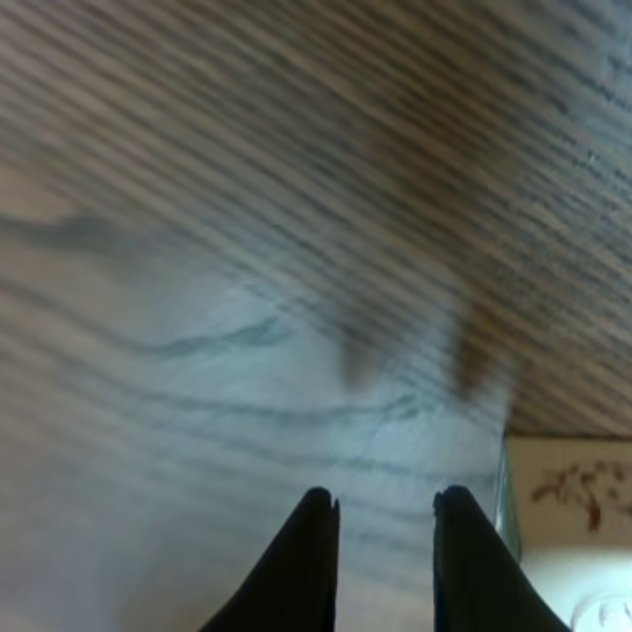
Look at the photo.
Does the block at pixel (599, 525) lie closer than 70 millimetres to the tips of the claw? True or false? True.
